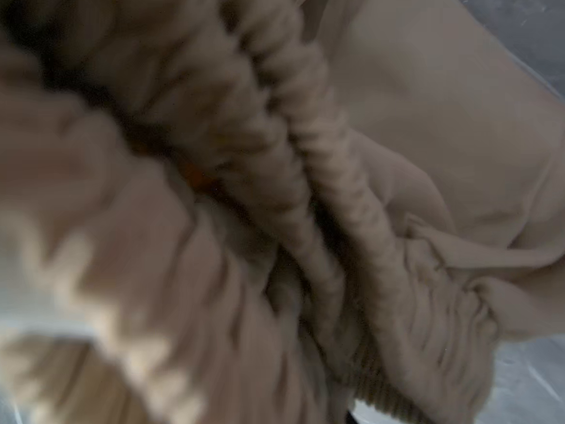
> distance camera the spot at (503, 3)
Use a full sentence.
The spot at (503, 3) sits 23.8 cm from the camera.
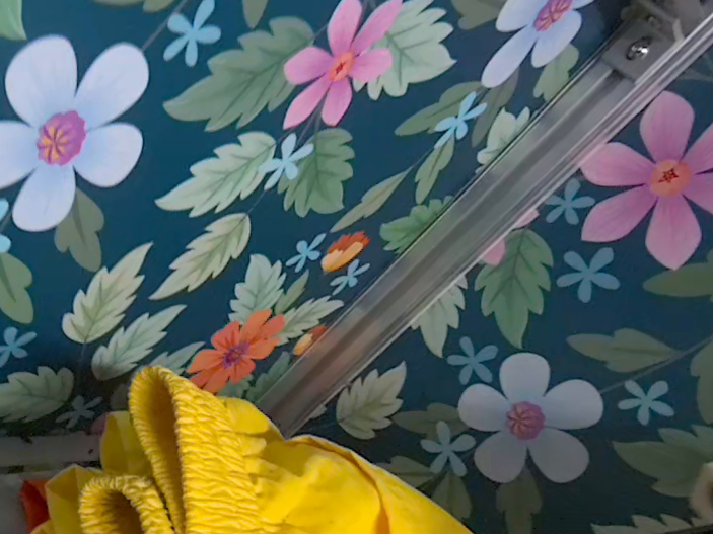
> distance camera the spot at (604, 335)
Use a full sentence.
The spot at (604, 335) sits 54.9 cm from the camera.
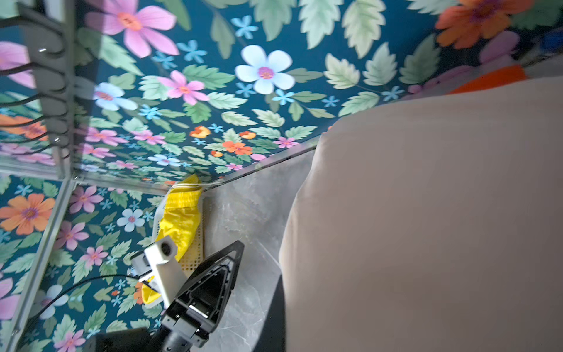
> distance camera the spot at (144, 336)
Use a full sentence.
The spot at (144, 336) sits 27.2 cm from the camera.
